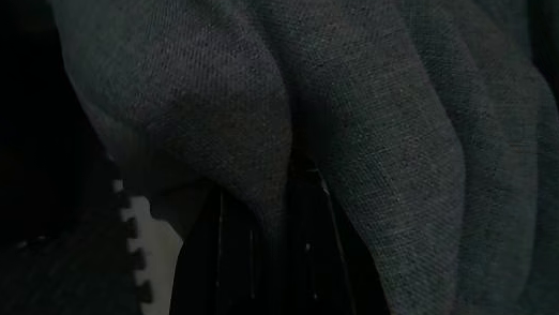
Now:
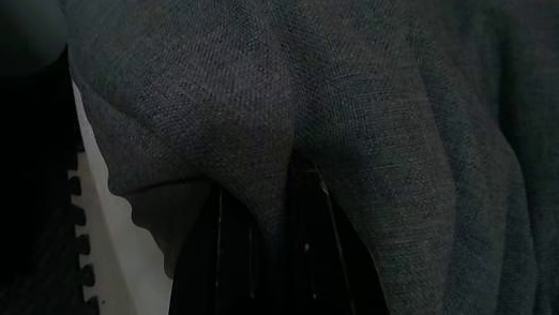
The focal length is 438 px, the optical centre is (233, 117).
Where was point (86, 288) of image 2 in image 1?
[130, 240]
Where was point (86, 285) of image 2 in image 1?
[130, 237]
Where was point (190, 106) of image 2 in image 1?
moved
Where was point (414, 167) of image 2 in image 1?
moved
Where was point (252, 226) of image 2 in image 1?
on the gripper
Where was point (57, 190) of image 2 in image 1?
[92, 144]
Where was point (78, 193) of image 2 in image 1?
hidden
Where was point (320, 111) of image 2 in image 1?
moved
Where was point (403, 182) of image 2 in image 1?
moved
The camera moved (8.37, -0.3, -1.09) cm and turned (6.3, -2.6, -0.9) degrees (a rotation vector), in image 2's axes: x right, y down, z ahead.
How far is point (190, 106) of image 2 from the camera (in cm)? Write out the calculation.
Match in image 1: it moved, so can't triangulate
Depth by eye ≈ 8.6 cm
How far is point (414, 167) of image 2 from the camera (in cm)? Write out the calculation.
Match in image 1: it moved, so can't triangulate
Depth by eye ≈ 9.9 cm
